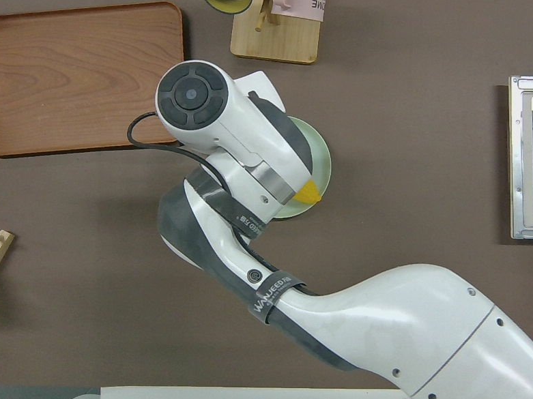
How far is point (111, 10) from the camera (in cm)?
87.3
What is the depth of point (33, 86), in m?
0.856
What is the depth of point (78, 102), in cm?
85.0
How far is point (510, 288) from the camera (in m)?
0.838
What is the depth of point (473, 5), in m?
0.882
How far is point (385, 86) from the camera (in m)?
0.870
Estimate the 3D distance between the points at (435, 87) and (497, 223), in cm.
27.2
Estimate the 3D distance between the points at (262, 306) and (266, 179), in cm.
12.0
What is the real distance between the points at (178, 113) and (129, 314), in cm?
54.0
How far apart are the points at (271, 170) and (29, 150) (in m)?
0.606
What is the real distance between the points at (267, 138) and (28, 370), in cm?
68.8
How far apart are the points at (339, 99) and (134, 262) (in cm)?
47.4
